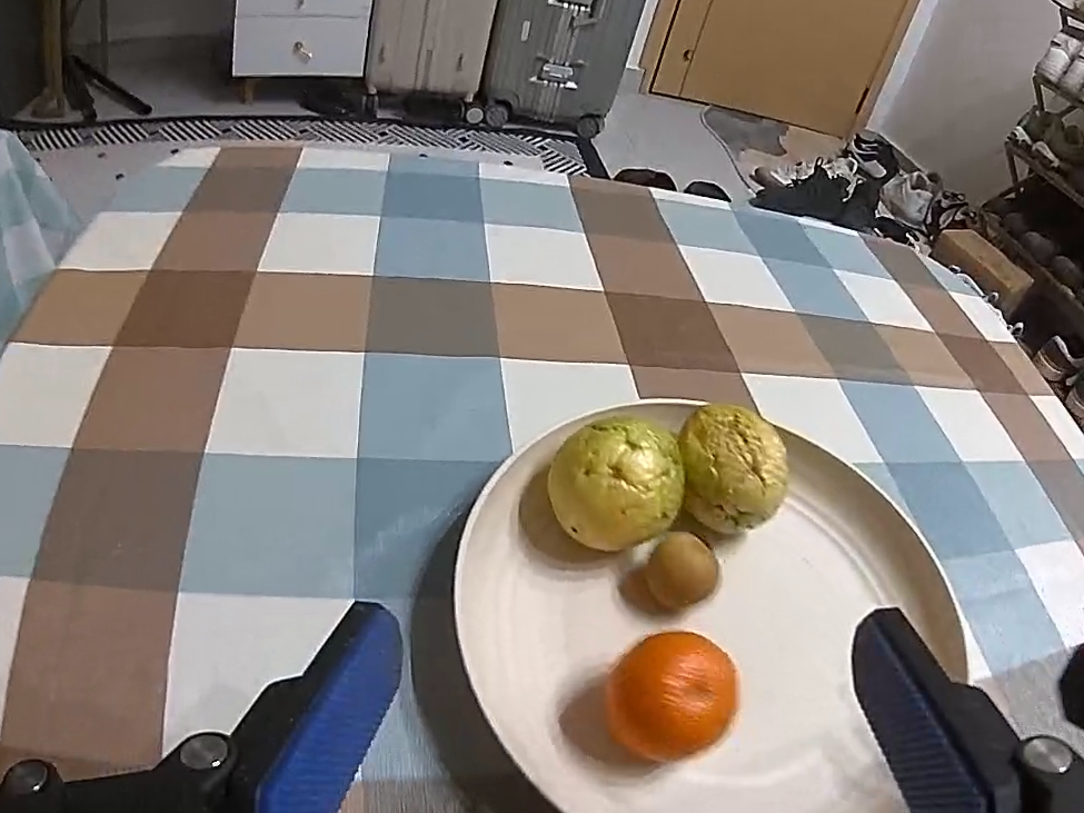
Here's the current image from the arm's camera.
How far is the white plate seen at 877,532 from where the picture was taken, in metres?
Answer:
0.287
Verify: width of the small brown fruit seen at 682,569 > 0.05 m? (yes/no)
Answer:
no
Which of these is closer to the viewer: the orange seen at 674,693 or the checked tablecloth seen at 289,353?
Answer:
orange
